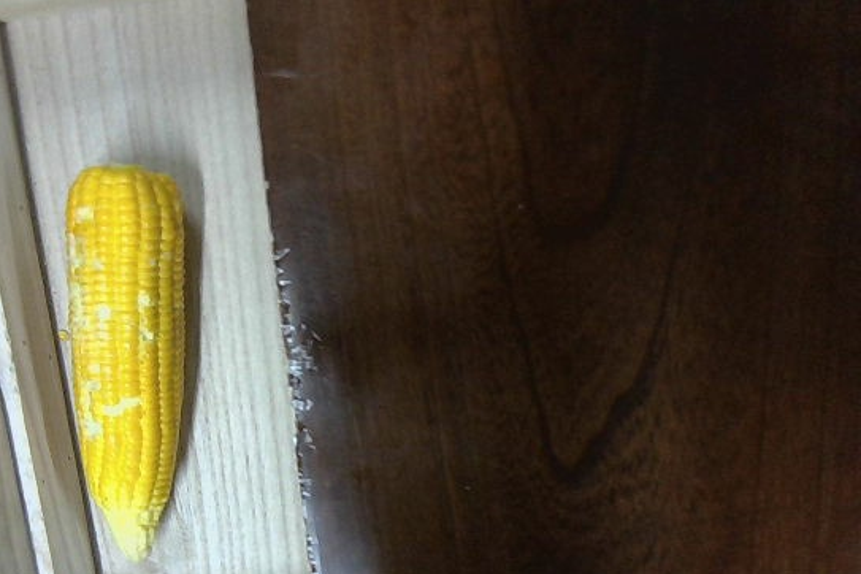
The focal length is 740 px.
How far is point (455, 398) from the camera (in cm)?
26.6
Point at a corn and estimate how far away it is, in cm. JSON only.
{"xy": [126, 214], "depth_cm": 29.7}
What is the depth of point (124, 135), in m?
0.339
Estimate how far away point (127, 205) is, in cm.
29.7
